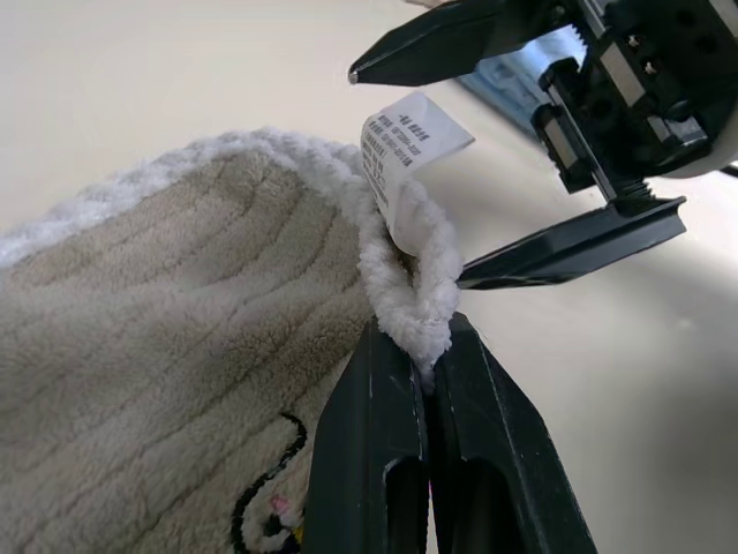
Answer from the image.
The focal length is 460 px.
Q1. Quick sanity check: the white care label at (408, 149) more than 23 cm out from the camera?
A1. Nope.

